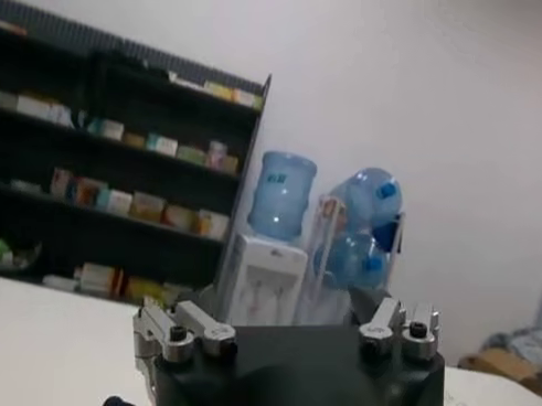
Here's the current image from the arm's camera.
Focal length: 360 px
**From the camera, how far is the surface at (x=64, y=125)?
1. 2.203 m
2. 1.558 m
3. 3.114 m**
2. 1.558 m

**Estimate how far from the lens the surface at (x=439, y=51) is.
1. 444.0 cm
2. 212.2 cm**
2. 212.2 cm

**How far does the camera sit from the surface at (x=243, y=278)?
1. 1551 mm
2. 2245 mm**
1. 1551 mm

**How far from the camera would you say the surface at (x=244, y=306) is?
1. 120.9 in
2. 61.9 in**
2. 61.9 in

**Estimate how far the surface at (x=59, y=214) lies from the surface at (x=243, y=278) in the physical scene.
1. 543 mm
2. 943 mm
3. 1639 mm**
2. 943 mm

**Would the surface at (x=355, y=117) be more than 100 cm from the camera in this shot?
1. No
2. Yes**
2. Yes

